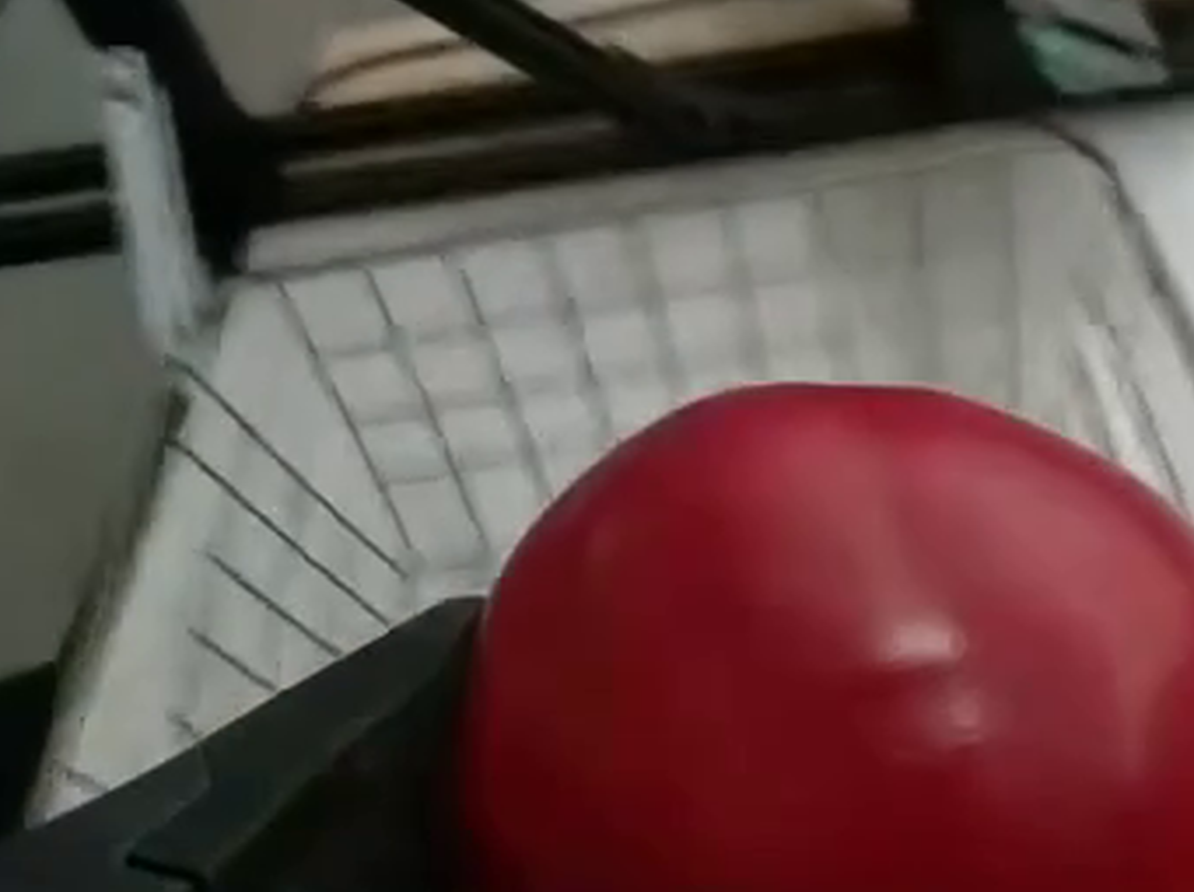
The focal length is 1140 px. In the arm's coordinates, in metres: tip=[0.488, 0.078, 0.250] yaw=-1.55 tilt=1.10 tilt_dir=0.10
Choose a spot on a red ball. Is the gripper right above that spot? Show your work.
Red ball: at (884, 736)
Going straight down, the gripper lands at: (837, 649)
Gap right in the image ≈ 0.004 m
Gap up in the image ≈ -0.020 m
Image right, in the arm's axes = (cos(yaw), sin(yaw)) = (cos(-1.55), sin(-1.55)) = (0.021, -1.000)
Image up, in the arm's axes = (-sin(yaw), cos(yaw)) = (1.000, 0.021)
Move = gap right × image right + gap up × image up = 0.004 × (0.021, -1.000) + (-0.020) × (1.000, 0.021) = (-0.020, -0.004) m
Target = tip + move = (0.488, 0.078) + (-0.020, -0.004) = (0.468, 0.074) m
Length of the move = √((-0.020)² + (-0.004)²) = 0.02040 m
Lined up (within 0.02 m)? 0.02040 ≥ 0.02, so no
